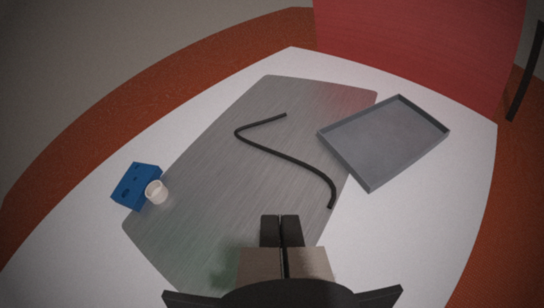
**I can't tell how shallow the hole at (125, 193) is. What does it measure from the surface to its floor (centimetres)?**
1

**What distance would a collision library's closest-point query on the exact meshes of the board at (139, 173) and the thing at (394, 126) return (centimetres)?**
28

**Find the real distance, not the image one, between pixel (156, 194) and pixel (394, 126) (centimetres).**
41

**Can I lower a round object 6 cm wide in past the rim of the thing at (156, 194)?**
no

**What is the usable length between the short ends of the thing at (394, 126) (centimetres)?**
20

